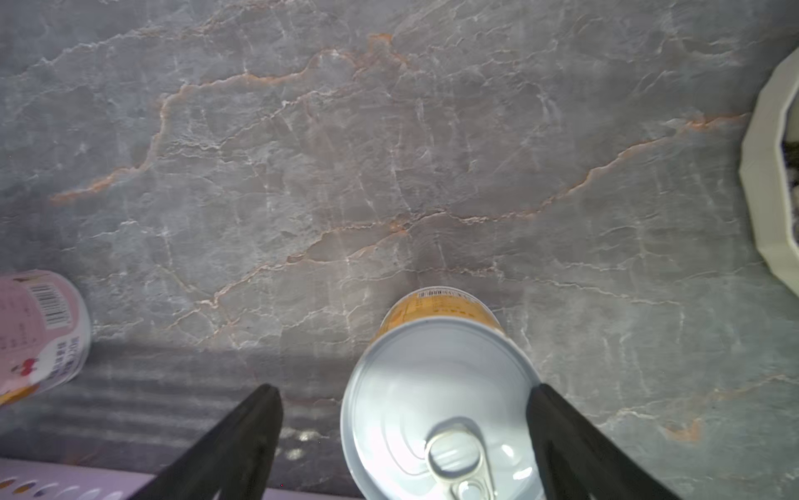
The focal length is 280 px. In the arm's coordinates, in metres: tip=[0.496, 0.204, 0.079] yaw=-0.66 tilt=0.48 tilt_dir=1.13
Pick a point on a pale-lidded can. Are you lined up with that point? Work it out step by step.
Pale-lidded can: at (442, 381)
Where the gripper would land: (402, 403)
Error right in the image ≈ 0.014 m
Error up in the image ≈ 0.008 m
Image right, in the arm's axes = (cos(yaw), sin(yaw)) = (cos(-0.66), sin(-0.66)) = (0.790, -0.613)
Image up, in the arm's axes = (-sin(yaw), cos(yaw)) = (0.613, 0.790)
Move = error right × image right + error up × image up = 0.014 × (0.790, -0.613) + 0.008 × (0.613, 0.790) = (0.016, -0.002) m
Target = tip + move = (0.496, 0.204) + (0.016, -0.002) = (0.512, 0.202) m
Distance to move = √(0.016² + (-0.002)²) = 0.016 m
Lined up (within 0.02 m)? 0.016 < 0.02, so yes
